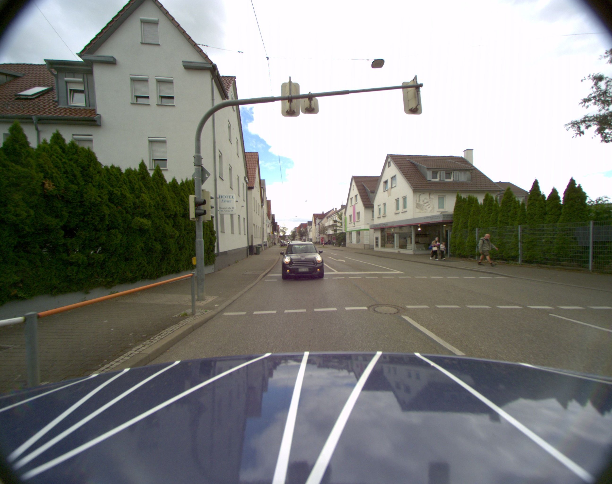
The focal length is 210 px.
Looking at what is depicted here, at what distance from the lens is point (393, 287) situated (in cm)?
765

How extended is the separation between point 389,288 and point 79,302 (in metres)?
8.62

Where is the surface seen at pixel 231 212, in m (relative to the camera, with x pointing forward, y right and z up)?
(10.84, -3.81, 1.61)

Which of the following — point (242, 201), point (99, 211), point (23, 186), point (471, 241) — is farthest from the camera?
point (242, 201)

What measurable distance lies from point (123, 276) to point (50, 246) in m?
1.72

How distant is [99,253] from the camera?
515 cm

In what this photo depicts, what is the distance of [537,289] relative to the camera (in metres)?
7.44

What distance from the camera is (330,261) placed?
56.3 ft

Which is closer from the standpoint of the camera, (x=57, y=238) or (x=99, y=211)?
(x=57, y=238)

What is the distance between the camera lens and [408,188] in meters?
21.6

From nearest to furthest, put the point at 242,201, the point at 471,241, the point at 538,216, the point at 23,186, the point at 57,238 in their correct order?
1. the point at 23,186
2. the point at 57,238
3. the point at 538,216
4. the point at 471,241
5. the point at 242,201

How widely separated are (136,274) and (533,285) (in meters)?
13.4

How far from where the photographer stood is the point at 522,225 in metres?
11.4

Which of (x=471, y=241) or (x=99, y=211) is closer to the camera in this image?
(x=99, y=211)

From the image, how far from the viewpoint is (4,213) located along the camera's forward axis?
3.64 meters

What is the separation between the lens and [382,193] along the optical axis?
27.3 m

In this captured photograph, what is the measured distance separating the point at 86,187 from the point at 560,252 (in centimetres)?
1751

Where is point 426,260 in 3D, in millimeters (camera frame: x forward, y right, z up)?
(16831, 9322, -1233)

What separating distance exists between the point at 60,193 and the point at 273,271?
29.3ft

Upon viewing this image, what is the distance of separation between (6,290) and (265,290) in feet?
18.2

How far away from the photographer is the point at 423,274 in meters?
10.7

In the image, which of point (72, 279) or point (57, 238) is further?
point (72, 279)

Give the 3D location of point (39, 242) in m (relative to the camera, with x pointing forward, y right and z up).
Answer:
(4.16, -5.18, 0.04)
